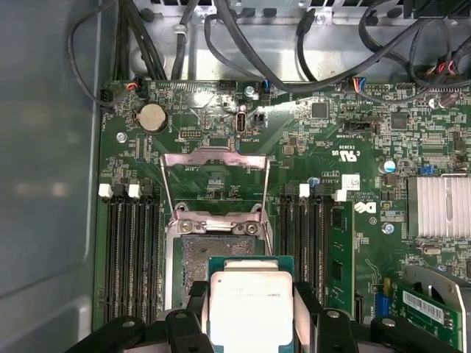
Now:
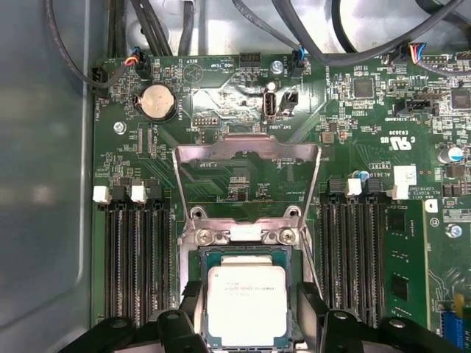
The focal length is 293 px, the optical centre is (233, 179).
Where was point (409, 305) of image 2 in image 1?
[342, 284]
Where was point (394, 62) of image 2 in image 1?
[345, 89]
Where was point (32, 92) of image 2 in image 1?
[56, 112]
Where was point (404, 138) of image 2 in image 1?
[351, 152]
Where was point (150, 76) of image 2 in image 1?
[147, 96]
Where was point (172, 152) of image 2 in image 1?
[160, 158]
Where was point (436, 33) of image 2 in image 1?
[383, 65]
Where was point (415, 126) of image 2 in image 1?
[360, 142]
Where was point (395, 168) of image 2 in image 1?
[343, 176]
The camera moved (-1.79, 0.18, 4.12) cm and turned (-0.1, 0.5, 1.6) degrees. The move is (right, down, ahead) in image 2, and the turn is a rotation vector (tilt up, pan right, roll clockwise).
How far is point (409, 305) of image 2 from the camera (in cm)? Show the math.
Match in image 1: (342, 284)
Lens distortion: small
Without the rotation = (342, 284) rotated by (0.1, -0.5, -1.6) degrees = (342, 280)
Parallax in x = 342 - 409 = -67 px
Pixels from centre = 342 - 233 = 109 px
Depth = (focal length * move right - pixels from centre * move ahead) / parallax = (293 * (-1.79) - 109 * 4.12) / (-67) = (-524.47 - 449.08) / (-67) = -973.55 / (-67) = 14.5 cm
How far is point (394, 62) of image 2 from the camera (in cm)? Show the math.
Match in image 1: (345, 89)
Lens distortion: small
Without the rotation = (345, 89) rotated by (0.1, -0.5, -1.6) degrees = (340, 86)
Parallax in x = 340 - 394 = -54 px
Pixels from centre = 340 - 233 = 107 px
Depth = (focal length * move right - pixels from centre * move ahead) / parallax = (293 * (-1.79) - 107 * 4.12) / (-54) = (-524.47 - 440.84) / (-54) = -965.31 / (-54) = 17.9 cm
